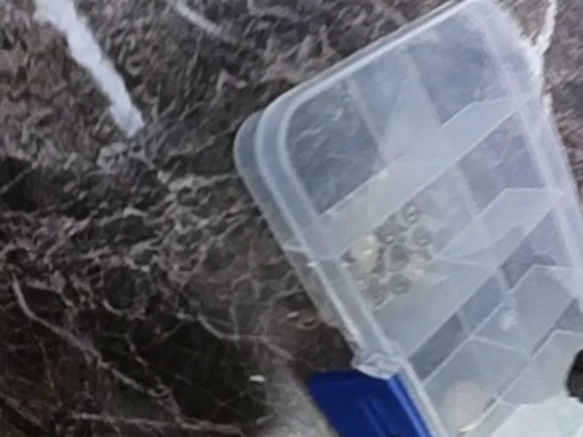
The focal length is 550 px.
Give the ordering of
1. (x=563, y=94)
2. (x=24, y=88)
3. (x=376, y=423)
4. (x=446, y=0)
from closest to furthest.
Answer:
(x=24, y=88)
(x=376, y=423)
(x=446, y=0)
(x=563, y=94)

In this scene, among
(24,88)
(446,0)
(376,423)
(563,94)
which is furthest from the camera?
(563,94)

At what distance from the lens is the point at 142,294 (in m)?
0.095

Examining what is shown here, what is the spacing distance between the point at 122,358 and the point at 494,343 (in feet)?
0.271

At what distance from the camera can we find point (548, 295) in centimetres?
12.9

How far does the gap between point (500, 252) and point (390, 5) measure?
0.206 ft

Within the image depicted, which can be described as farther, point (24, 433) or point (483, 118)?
point (483, 118)

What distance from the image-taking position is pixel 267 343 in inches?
4.21

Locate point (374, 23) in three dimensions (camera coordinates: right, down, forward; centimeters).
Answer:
(1.8, -4.3, 11.6)

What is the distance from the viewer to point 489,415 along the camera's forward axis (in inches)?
4.76

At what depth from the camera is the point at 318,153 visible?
0.334 ft

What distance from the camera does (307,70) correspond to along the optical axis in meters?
0.108

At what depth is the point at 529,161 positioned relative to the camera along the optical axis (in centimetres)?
12.6

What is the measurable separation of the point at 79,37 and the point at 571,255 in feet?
0.419

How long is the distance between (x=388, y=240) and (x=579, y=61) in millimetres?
102

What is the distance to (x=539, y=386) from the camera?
0.129 meters

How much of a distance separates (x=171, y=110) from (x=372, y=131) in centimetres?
3.9

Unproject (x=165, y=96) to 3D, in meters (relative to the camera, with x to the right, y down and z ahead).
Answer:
(-0.023, -0.022, 0.095)

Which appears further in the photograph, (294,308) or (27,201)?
(294,308)

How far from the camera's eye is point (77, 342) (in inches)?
3.52

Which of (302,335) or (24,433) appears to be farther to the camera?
(302,335)

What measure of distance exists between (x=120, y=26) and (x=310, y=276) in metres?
0.059

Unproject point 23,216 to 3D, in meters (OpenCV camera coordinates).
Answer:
(-0.045, 0.000, 0.085)
